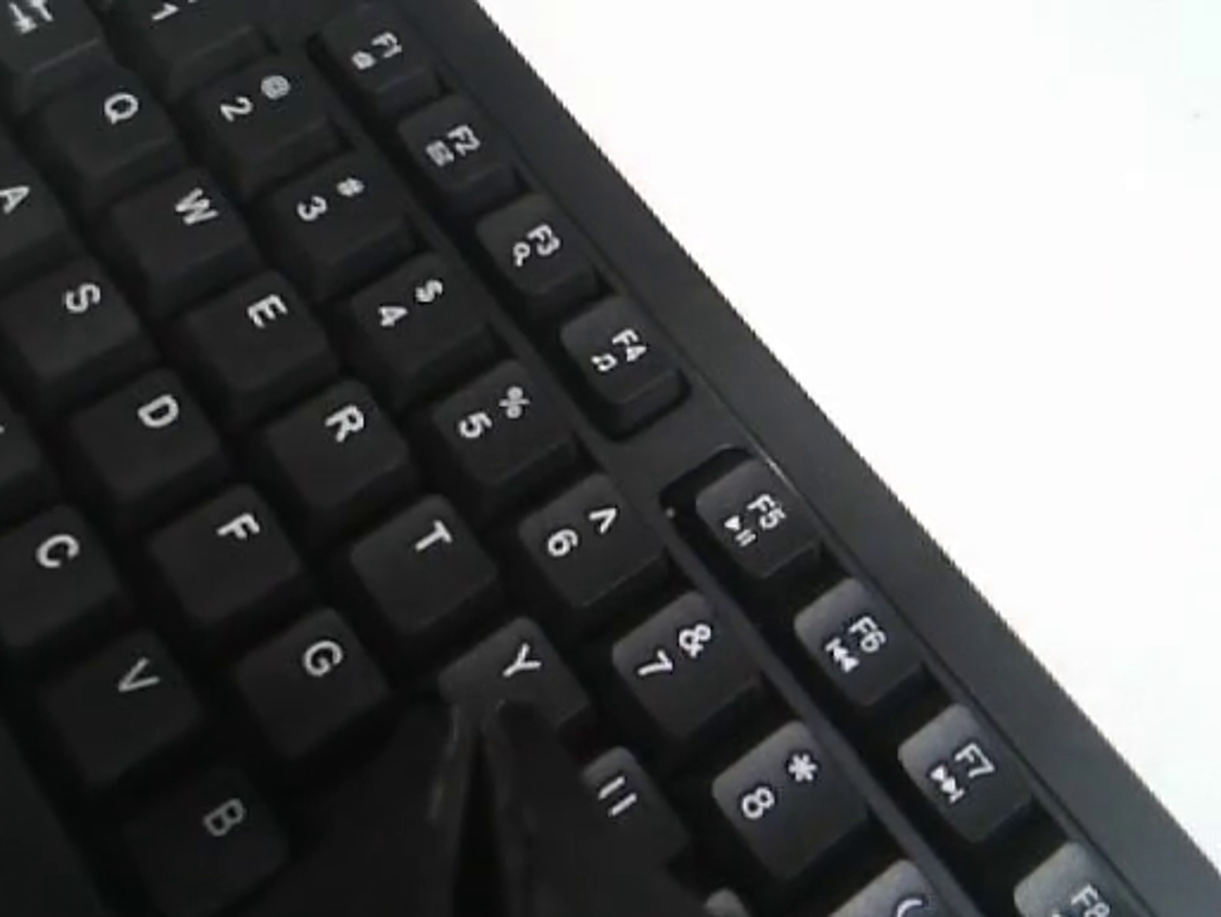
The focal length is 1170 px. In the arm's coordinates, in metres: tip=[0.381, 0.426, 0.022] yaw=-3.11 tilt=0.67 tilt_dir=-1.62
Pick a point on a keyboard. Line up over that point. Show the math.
Keyboard: at (153, 426)
Spot straight below the gripper: (464, 855)
Offset right in the image ≈ -0.039 m
Offset up in the image ≈ 0.051 m
Image right, in the arm's axes = (cos(yaw), sin(yaw)) = (cos(-3.11), sin(-3.11)) = (-1.000, -0.032)
Image up, in the arm's axes = (-sin(yaw), cos(yaw)) = (0.032, -1.000)
Move = offset right × image right + offset up × image up = -0.039 × (-1.000, -0.032) + 0.051 × (0.032, -1.000) = (0.041, -0.050) m
Goal = tip + move = (0.381, 0.426) + (0.041, -0.050) = (0.422, 0.376) m
Length of the move = √(0.041² + (-0.050)²) = 0.065 m
Already lined up (within 0.02 m)? 0.065 ≥ 0.02, so no
